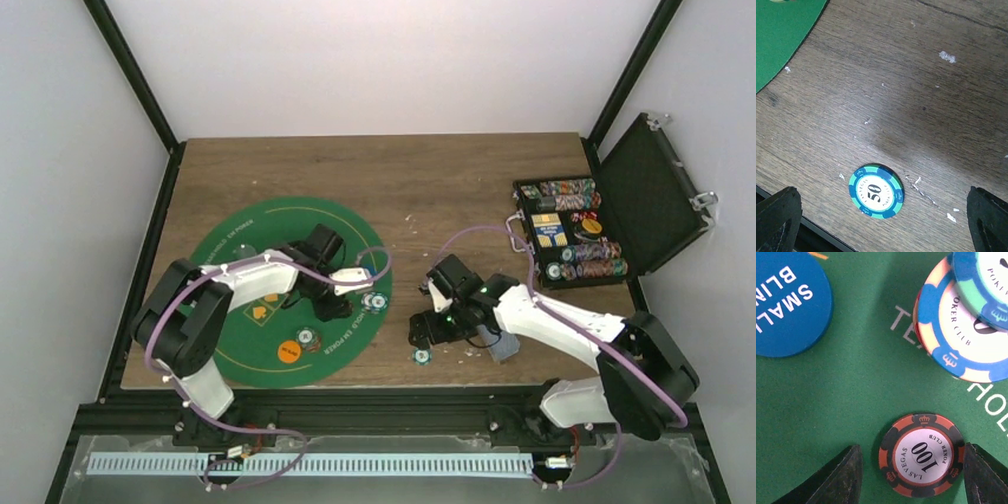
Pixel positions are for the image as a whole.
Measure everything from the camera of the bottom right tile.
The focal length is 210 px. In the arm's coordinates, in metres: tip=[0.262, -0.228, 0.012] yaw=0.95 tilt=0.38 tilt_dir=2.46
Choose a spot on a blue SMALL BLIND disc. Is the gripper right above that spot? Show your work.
Blue SMALL BLIND disc: pixel (779, 300)
Spot straight below the gripper: (913, 457)
Gap right in the image ≈ -0.054 m
Gap up in the image ≈ 0.069 m
Image right, in the arm's axes = (cos(yaw), sin(yaw)) = (cos(0.95), sin(0.95)) = (0.582, 0.813)
Image up, in the arm's axes = (-sin(yaw), cos(yaw)) = (-0.813, 0.582)
Move = gap right × image right + gap up × image up = -0.054 × (0.582, 0.813) + 0.069 × (-0.813, 0.582) = (-0.088, -0.004) m
Target = tip + move = (0.262, -0.228) + (-0.088, -0.004) = (0.174, -0.232) m
Length of the move = √((-0.088)² + (-0.004)²) = 0.088 m
Lined up (within 0.02 m)? 0.088 ≥ 0.02, so no
